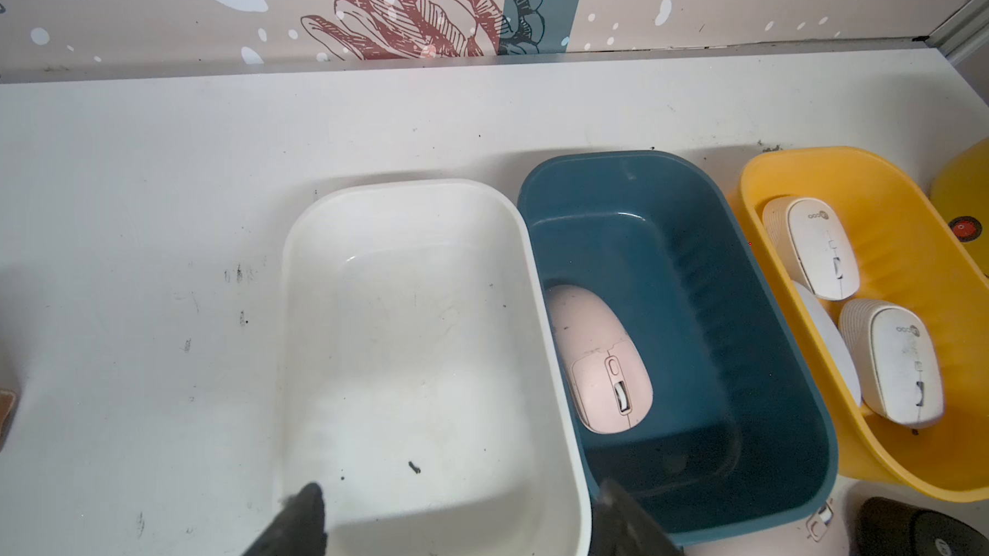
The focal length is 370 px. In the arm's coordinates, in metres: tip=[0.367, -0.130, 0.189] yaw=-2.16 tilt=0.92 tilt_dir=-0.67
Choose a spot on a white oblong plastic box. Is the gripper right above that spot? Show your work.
White oblong plastic box: pixel (429, 431)
Going straight down, the gripper lands at: (433, 486)
Error right in the picture ≈ -0.004 m
Error up in the picture ≈ 0.033 m
Picture right, in the arm's axes = (cos(yaw), sin(yaw)) = (cos(-2.16), sin(-2.16)) = (-0.556, -0.831)
Picture up, in the arm's axes = (-sin(yaw), cos(yaw)) = (0.831, -0.556)
Move = error right · picture right + error up · picture up = -0.004 · (-0.556, -0.831) + 0.033 · (0.831, -0.556) = (0.030, -0.015) m
New position = tip + move = (0.367, -0.130) + (0.030, -0.015) = (0.397, -0.145) m
Length of the move = √(0.030² + (-0.015)²) = 0.034 m
Lined up (within 0.02 m)? 0.034 ≥ 0.02, so no
